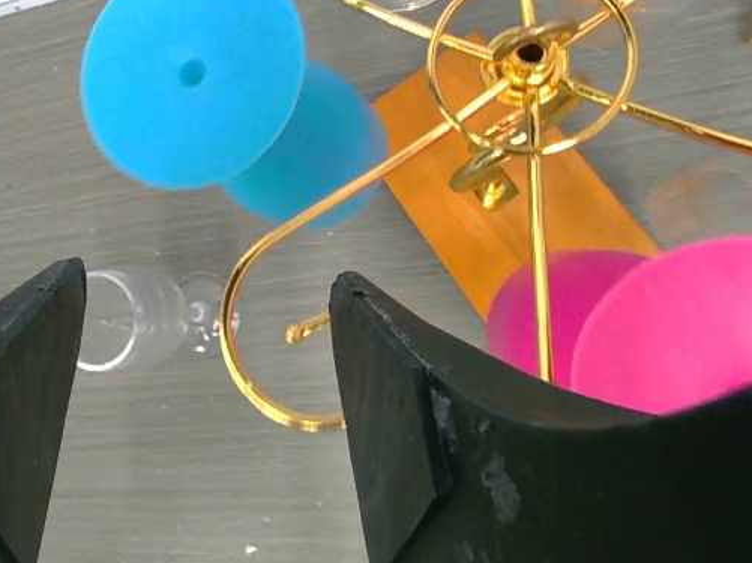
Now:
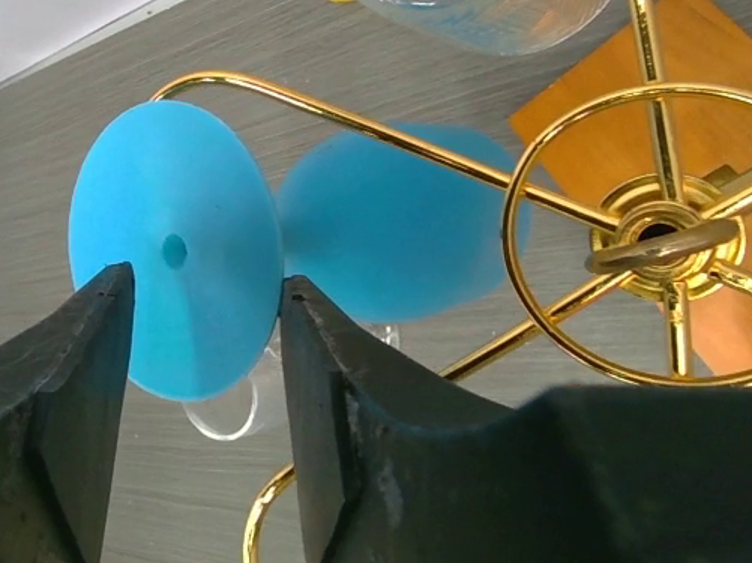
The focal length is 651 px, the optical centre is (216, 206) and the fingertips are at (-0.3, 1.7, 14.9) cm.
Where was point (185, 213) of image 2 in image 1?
[210, 40]
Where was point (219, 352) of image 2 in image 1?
[229, 140]
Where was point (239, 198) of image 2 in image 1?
[258, 23]
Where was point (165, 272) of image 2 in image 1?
[179, 90]
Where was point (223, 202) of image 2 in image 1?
[251, 27]
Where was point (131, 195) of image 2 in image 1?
[156, 29]
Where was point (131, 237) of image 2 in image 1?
[150, 64]
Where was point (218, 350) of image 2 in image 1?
[228, 139]
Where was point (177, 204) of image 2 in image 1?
[203, 33]
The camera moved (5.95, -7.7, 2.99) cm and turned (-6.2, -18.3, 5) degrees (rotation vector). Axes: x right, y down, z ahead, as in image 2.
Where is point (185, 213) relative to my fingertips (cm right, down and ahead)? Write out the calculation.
Same point in image 1: (210, 40)
Lens distortion: small
Without the rotation = (210, 40) rotated by (6.2, 18.3, -5) degrees = (409, -56)
Disparity in y = -56 - 213 = -269 px
Pixels from centre = -56 - 206 = -262 px
Depth = (focal length * move down - pixels from centre * move ahead) / disparity = (651 * (-7.7) - (-262) * 2.99) / (-269) = (-5012.7 - (-783.38)) / (-269) = -4229.32 / (-269) = 15.7 cm
Right of the camera = (x - centre x) * depth / focal length = (185 - 216) * 15.7 / 651 = -0.7 cm
Down from the camera = (y - centre y) * depth / focal length = (213 - 206) * 15.7 / 651 = 0.2 cm
Offset = (right, down, depth) - fingertips = (-0.7, 0.2, 15.7) - (-0.3, 1.7, 14.9) = (-0.4, -1.5, 0.8) cm
Would the fingertips close on that exact spot? no
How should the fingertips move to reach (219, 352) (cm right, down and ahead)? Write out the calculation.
Same point in image 1: (229, 140)
Lens distortion: small
Without the rotation = (229, 140) rotated by (6.2, 18.3, -5) degrees = (438, 51)
Disparity in y = 51 - 352 = -301 px
Pixels from centre = 51 - 206 = -155 px
Depth = (focal length * move down - pixels from centre * move ahead) / disparity = (651 * (-7.7) - (-155) * 2.99) / (-301) = (-5012.7 - (-463.45)) / (-301) = -4549.25 / (-301) = 15.1 cm
Right of the camera = (x - centre x) * depth / focal length = (219 - 216) * 15.1 / 651 = 0.1 cm
Down from the camera = (y - centre y) * depth / focal length = (352 - 206) * 15.1 / 651 = 3.4 cm
Offset = (right, down, depth) - fingertips = (0.1, 3.4, 15.1) - (-0.3, 1.7, 14.9) = (0.4, 1.7, 0.2) cm
Would the fingertips close on that exact spot? maybe
